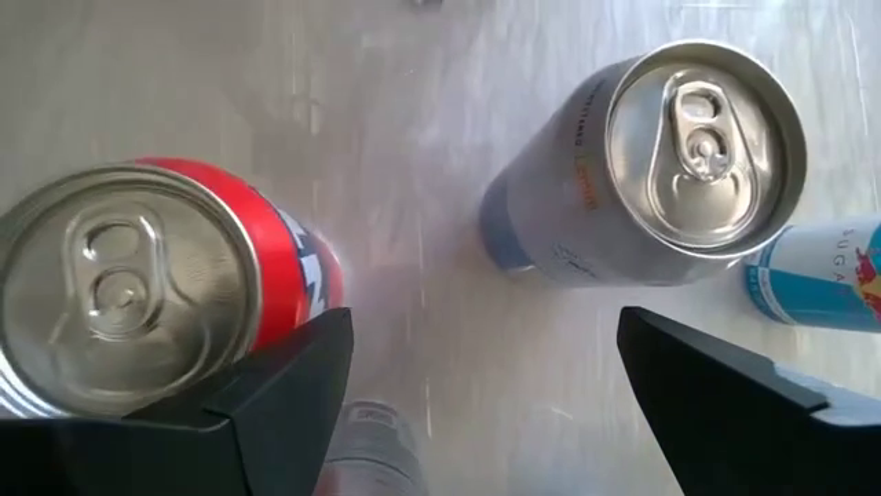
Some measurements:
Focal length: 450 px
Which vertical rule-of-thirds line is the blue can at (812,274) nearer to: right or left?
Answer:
right
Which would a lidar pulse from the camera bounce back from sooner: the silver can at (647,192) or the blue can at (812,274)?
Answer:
the silver can
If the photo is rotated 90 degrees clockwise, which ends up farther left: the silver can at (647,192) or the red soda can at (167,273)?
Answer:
the red soda can
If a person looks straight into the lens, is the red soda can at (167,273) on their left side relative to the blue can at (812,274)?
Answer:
no
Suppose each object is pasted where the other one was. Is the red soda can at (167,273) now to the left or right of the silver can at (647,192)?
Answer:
right
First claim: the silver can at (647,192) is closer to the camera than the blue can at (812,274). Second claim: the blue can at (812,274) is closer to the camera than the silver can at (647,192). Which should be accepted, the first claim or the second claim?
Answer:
the first claim
